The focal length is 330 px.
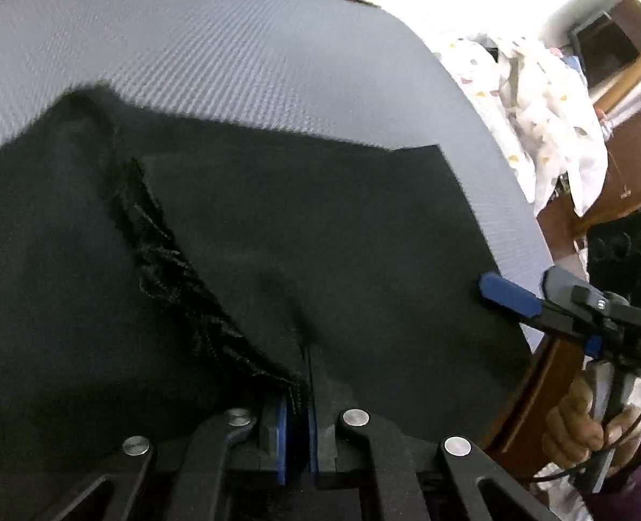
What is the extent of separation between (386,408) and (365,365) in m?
0.024

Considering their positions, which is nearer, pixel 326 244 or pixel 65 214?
pixel 65 214

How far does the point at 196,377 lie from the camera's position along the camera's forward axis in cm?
10.4

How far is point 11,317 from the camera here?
2.68 inches

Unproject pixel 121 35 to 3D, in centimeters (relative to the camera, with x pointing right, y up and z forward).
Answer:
(-13.3, 15.8, 15.8)

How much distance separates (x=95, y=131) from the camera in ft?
0.343

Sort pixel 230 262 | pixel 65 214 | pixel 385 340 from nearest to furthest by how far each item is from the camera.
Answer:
pixel 65 214 → pixel 230 262 → pixel 385 340

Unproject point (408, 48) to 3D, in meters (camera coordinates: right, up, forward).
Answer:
(0.149, 0.341, 0.442)

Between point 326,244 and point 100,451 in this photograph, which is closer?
point 100,451

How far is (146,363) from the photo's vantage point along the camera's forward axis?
96mm

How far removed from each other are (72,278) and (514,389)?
10.11 inches

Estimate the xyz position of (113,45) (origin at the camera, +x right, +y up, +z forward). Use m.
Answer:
(-0.133, 0.144, 0.152)

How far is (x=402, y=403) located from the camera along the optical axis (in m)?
0.150

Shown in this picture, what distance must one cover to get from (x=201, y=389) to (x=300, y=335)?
0.046 metres

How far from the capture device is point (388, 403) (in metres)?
0.146

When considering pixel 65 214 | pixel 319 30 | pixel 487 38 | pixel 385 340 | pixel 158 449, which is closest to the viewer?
pixel 158 449

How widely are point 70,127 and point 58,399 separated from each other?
0.106m

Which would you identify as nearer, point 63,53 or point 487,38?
point 63,53

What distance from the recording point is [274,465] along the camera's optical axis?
0.204 ft

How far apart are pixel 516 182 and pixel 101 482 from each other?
0.588 metres

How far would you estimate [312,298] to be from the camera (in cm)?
14.2

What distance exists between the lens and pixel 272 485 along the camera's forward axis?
0.200 feet
